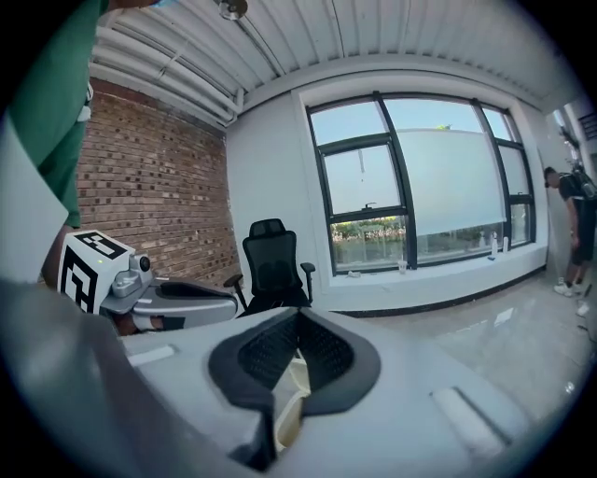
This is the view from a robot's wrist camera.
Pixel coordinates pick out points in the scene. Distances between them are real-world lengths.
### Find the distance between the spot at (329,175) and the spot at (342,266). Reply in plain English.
The real-world distance between the spot at (329,175) and the spot at (342,266) is approximately 108.5 cm.

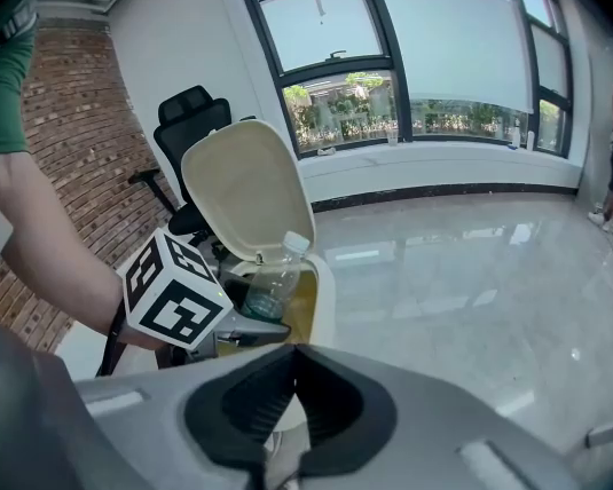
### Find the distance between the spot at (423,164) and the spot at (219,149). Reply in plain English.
The real-world distance between the spot at (423,164) and the spot at (219,149) is approximately 138.4 cm.

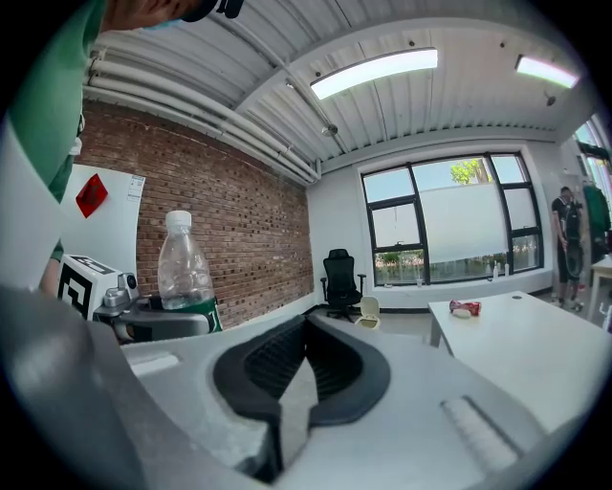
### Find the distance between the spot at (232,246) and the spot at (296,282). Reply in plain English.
The real-world distance between the spot at (232,246) and the spot at (296,282) is approximately 126.3 cm.

